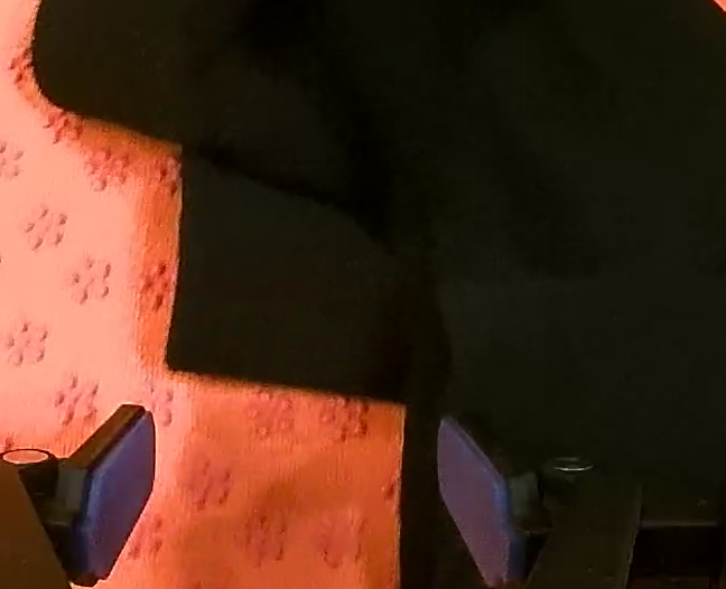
Prompt: Quick one: depth of the spot at pixel 169,587 in inches? Answer in JSON.
Response: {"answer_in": 6.6}

Prompt: Say the depth of the spot at pixel 285,30. (in inches) Answer in JSON.
Response: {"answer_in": 7.1}

Prompt: Report the point-to-point distance between the spot at pixel 285,30 and the spot at pixel 337,196. (in inches) Answer in JSON.
Response: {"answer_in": 1.6}

Prompt: please estimate depth for the spot at pixel 337,196
(in inches) Answer in JSON.
Response: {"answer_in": 7.4}

Prompt: What depth would a depth sensor at the camera report for the spot at pixel 6,221 in inches? Answer in JSON.
Response: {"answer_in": 7.2}

Prompt: Guess how far the spot at pixel 532,284 is from the lens. (in inches) Answer in JSON.
Response: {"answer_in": 7.5}

Prompt: What's the as-the-crow-flies distance from the spot at pixel 6,221 to the spot at pixel 532,284 in inches? Answer in JSON.
Response: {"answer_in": 4.9}

Prompt: What's the distance to the spot at pixel 562,250 from the camera position in inches? Answer in JSON.
Response: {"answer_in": 7.7}

